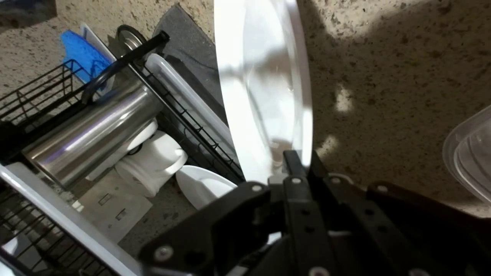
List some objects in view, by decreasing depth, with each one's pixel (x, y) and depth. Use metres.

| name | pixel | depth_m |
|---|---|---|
| white mug | [146, 170] | 0.509 |
| metal lid | [129, 38] | 0.497 |
| blue plastic brush | [77, 48] | 0.454 |
| gray cloth | [192, 53] | 0.424 |
| stainless steel cylinder | [70, 151] | 0.376 |
| clear plastic container | [467, 152] | 0.265 |

